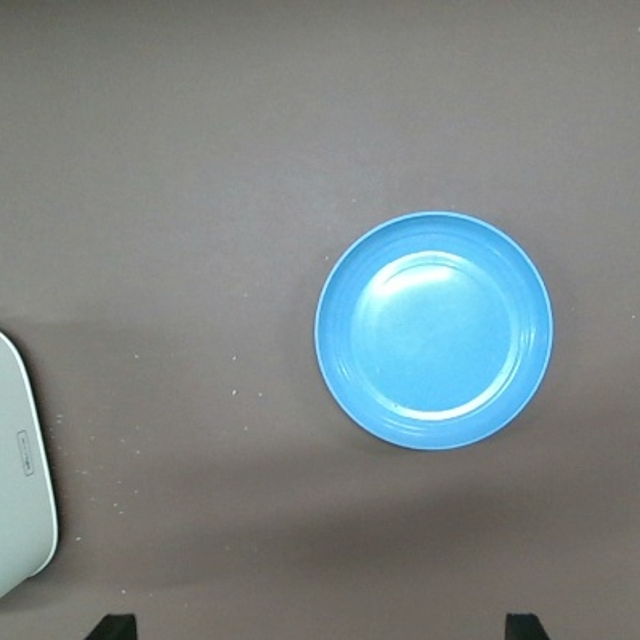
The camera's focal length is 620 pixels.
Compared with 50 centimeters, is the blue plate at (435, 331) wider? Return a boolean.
false

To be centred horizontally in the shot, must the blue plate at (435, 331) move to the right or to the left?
left

